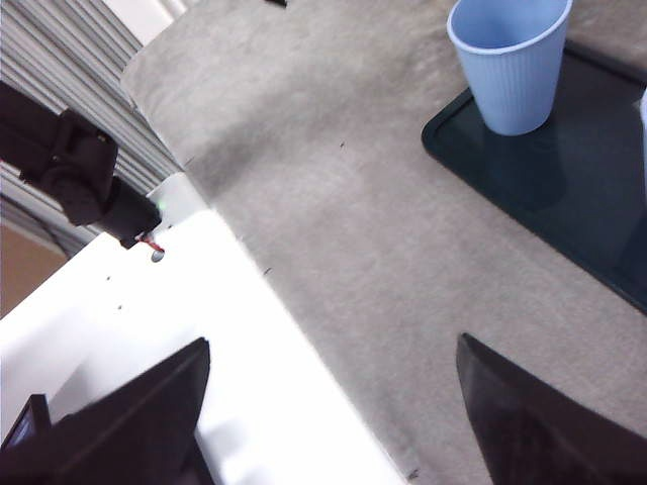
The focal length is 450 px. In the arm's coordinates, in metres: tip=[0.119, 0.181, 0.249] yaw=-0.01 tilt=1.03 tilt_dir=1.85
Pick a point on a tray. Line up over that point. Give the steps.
Tray: at (567, 191)
Where the gripper would land: (481, 467)
Offset right in the picture ≈ 0.100 m
Offset up in the picture ≈ 0.188 m
Picture right, in the arm's axes = (cos(yaw), sin(yaw)) = (cos(-0.01), sin(-0.01)) = (1.000, -0.010)
Picture up, in the arm's axes = (-sin(yaw), cos(yaw)) = (0.010, 1.000)
Move = offset right · picture right + offset up · picture up = 0.100 · (1.000, -0.010) + 0.188 · (0.010, 1.000) = (0.102, 0.187) m
Goal = tip + move = (0.119, 0.181) + (0.102, 0.187) = (0.221, 0.368) m
Distance to move = √(0.102² + 0.187²) = 0.213 m
Lined up before the move (within 0.02 m)? 0.213 ≥ 0.02, so no
